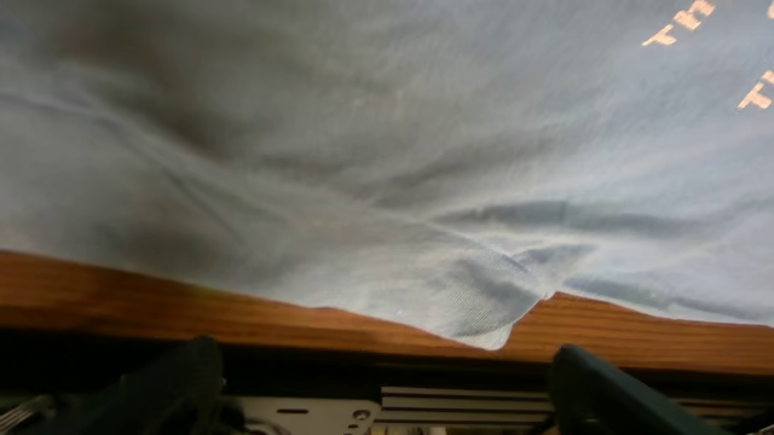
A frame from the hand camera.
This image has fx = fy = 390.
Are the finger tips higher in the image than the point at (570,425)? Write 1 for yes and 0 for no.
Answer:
1
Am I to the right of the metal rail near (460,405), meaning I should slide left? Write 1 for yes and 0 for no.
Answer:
0
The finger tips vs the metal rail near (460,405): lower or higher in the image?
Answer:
higher
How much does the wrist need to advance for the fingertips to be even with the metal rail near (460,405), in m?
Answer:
0.093
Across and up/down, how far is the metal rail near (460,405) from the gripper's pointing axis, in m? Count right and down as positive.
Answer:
0.044, 0.135
